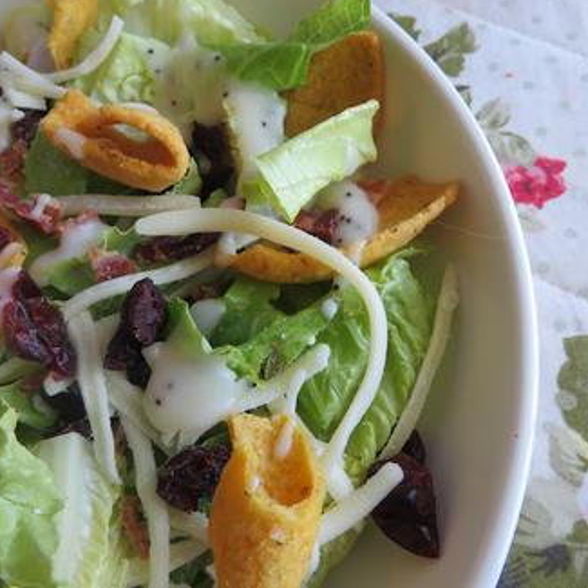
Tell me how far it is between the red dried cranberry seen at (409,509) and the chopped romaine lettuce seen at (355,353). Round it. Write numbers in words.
Three centimetres.
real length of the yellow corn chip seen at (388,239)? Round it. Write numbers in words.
Four centimetres.
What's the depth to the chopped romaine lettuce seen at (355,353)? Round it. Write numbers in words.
Twenty-two centimetres.
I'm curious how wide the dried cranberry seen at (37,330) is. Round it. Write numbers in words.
One centimetre.
